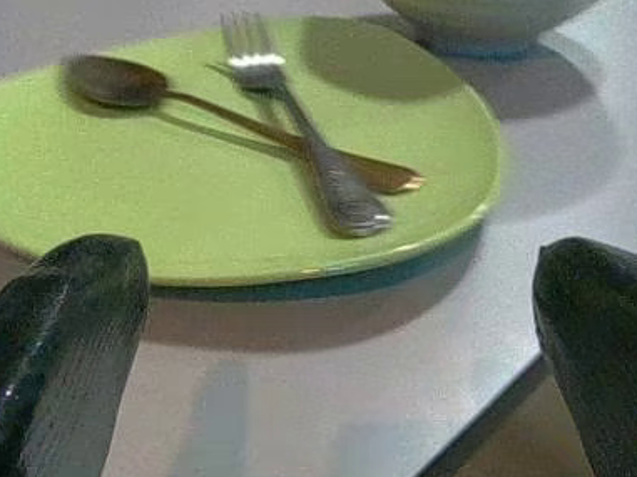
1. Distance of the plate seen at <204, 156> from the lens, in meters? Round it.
0.26 m.
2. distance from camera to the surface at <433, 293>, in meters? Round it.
0.21 m.
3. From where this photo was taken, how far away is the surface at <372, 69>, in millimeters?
324 mm.
